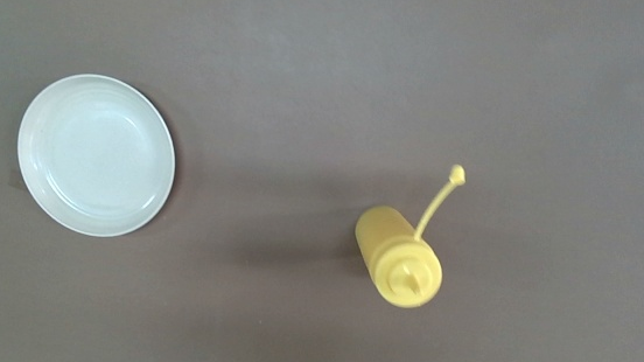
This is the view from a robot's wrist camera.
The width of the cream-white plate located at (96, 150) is 197 millimetres.
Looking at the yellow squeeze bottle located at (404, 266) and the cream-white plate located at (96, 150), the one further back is the cream-white plate.
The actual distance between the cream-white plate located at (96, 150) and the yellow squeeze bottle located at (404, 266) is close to 398 millimetres.
